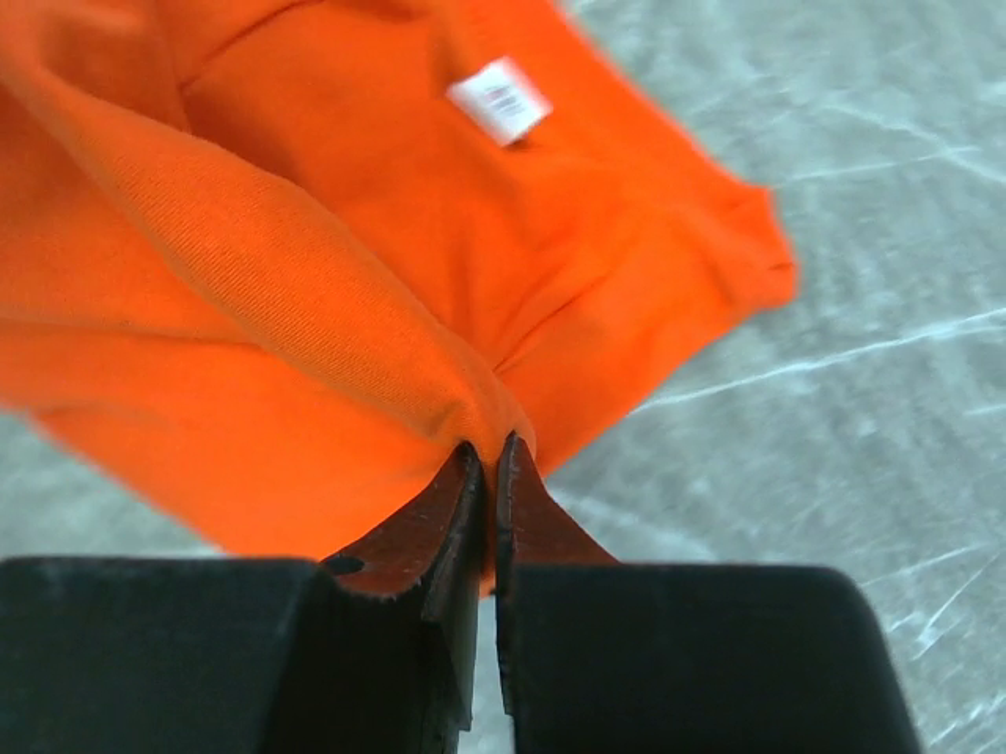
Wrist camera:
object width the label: 26 mm
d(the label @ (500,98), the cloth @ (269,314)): 126 mm
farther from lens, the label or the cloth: the label
